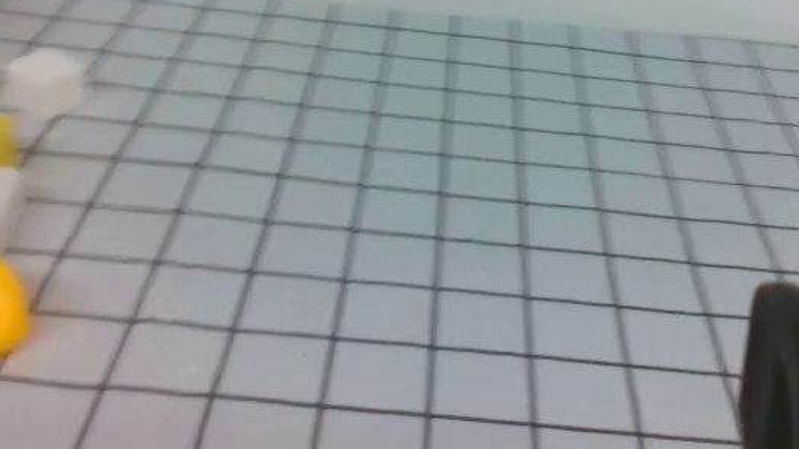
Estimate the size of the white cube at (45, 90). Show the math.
Actual size: about 4.6 cm
Endpoints: (45, 50), (45, 118)
Size in pixels = 118 - 50 = 68 px
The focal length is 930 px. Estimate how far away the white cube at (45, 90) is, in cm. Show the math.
Distance from the camera = focal length * actual size / size in pixels = 930 * 4.6 / 68 = 62.9 cm
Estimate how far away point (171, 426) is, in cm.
42.1
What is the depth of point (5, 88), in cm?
61.3
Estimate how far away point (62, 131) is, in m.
0.583
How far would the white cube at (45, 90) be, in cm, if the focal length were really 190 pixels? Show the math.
Distance from the camera = focal length * actual size / size in pixels = 190 * 4.6 / 68 = 12.9 cm
